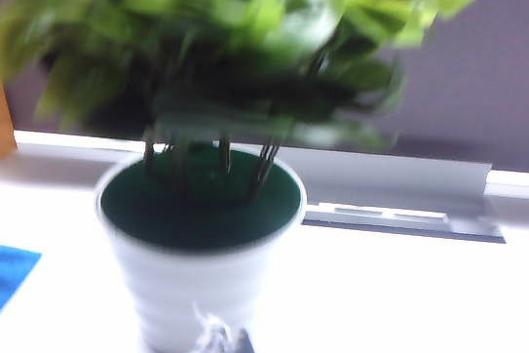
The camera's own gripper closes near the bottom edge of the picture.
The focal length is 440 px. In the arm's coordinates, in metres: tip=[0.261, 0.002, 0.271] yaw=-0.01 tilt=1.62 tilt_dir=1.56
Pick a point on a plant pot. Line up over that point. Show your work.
Plant pot: at (198, 264)
Where the gripper would land: below the image
Gap right in the image ~ -0.035 m
Gap up in the image ~ 0.156 m
Image right, in the arm's axes = (cos(yaw), sin(yaw)) = (cos(-0.01), sin(-0.01)) = (1.000, -0.010)
Image up, in the arm's axes = (-sin(yaw), cos(yaw)) = (0.010, 1.000)
Move = gap right * image right + gap up * image up = -0.035 * (1.000, -0.010) + 0.156 * (0.010, 1.000) = (-0.033, 0.156) m
Goal = tip + move = (0.261, 0.002) + (-0.033, 0.156) = (0.228, 0.158) m
Length of the move = sqrt((-0.033)**2 + 0.156**2) = 0.159 m
Lined up before the move (within 0.02 m)? 0.159 >= 0.02, so no
